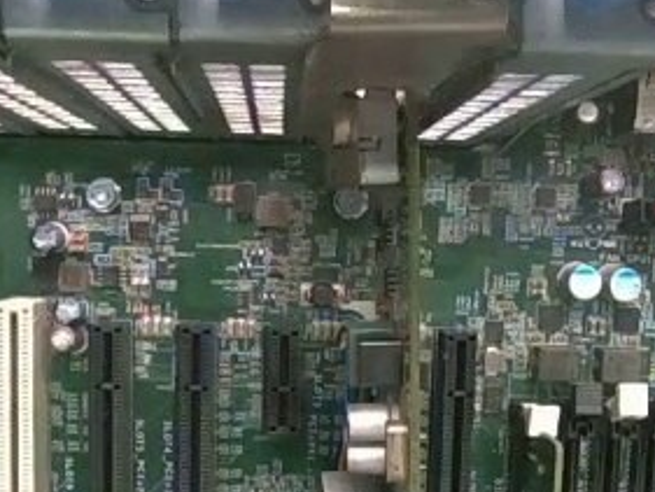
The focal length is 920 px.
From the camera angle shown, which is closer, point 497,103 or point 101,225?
point 497,103

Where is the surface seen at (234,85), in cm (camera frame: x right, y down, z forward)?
(-1.4, -2.5, 14.5)

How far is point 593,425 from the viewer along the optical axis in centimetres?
21.2

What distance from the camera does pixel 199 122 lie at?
187mm

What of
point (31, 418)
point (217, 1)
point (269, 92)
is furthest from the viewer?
point (31, 418)

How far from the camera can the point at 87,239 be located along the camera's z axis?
0.716 ft

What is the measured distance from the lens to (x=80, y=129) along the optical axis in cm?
20.5

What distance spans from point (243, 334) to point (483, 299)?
0.06 metres

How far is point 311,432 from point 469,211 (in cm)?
6.6

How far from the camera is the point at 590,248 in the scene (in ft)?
0.74

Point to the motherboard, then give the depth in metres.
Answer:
(199, 229), 0.220 metres

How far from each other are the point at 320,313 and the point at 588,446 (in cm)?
7.2

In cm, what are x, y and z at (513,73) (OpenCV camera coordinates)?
(2.5, -2.3, 12.7)

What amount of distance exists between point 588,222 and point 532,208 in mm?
14

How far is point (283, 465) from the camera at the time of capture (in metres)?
0.22

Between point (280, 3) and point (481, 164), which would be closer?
point (280, 3)

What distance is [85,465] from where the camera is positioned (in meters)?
0.22

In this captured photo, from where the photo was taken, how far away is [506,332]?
0.22 m
